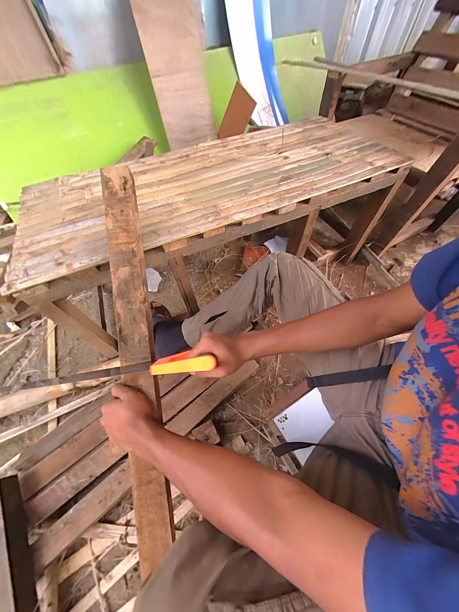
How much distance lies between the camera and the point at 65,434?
0.620 m

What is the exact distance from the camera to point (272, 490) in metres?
0.231

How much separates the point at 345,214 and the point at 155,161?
87.3cm

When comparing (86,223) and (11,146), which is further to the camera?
(11,146)

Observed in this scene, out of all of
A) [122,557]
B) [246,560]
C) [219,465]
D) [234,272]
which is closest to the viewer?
[246,560]

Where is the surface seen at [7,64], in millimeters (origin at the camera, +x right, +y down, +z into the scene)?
(-1045, -1140, 998)

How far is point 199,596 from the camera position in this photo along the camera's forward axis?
187 millimetres

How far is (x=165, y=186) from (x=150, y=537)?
796 mm

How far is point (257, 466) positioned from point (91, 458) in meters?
0.566

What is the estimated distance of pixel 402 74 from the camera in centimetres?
91.8

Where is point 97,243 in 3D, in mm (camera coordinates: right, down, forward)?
(-303, -143, 485)

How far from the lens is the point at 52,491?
1.785 ft

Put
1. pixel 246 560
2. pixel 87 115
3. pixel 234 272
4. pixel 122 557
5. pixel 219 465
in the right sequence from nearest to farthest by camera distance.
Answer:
pixel 246 560 < pixel 219 465 < pixel 122 557 < pixel 234 272 < pixel 87 115

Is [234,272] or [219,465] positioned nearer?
[219,465]

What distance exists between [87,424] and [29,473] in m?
0.161

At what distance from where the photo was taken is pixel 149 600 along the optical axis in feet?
0.608

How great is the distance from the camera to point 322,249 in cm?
94.2

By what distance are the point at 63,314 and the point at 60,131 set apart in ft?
4.094

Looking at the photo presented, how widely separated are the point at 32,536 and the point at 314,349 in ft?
2.799

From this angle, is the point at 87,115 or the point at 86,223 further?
the point at 87,115

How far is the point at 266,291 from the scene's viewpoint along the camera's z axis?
602 millimetres

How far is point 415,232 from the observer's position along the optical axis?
1078 millimetres

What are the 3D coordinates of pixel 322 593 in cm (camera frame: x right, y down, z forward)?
(7.2, 22.3, 16.4)
